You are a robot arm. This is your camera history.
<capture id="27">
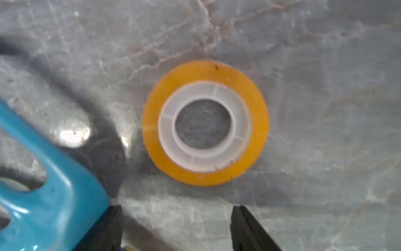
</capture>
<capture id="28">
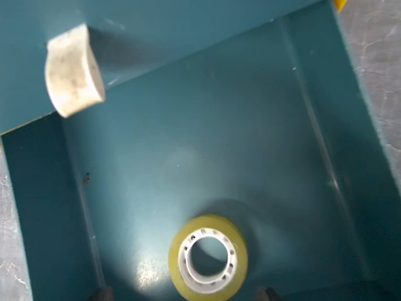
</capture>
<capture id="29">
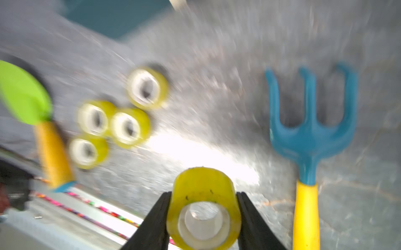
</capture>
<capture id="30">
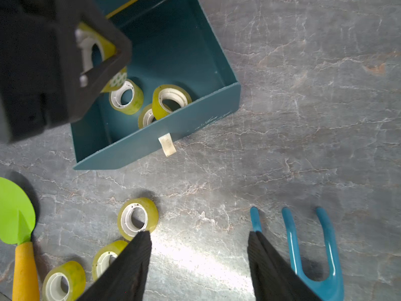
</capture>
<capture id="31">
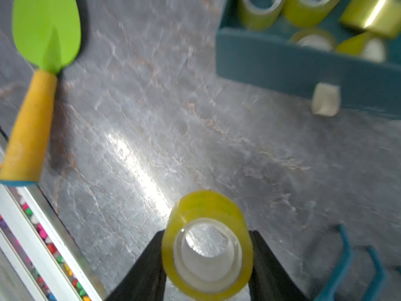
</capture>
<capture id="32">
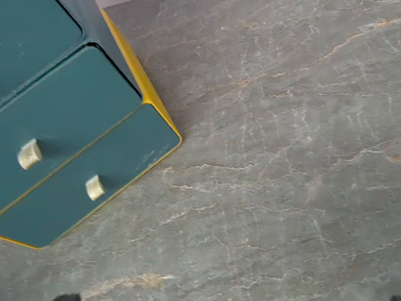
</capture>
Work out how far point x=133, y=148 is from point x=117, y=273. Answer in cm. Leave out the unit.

11.0

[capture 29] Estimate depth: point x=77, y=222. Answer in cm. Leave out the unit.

24.6

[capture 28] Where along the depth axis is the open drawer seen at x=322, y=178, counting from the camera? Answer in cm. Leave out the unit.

16.1

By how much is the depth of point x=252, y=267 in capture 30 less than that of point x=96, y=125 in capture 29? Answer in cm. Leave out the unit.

10.5

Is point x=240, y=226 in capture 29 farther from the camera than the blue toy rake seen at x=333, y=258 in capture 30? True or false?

false

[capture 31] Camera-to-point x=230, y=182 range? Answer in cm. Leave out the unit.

16.9

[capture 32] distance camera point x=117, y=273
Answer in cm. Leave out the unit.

32.2

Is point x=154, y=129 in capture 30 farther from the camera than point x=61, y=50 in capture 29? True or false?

false

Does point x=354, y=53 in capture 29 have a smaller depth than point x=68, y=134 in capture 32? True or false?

true

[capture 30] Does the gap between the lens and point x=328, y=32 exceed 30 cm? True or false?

false

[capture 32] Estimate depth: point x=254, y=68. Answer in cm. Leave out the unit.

36.9

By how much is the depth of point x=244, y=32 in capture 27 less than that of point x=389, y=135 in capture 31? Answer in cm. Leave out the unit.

8.2

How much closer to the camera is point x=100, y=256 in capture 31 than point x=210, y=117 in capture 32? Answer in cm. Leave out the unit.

18.8

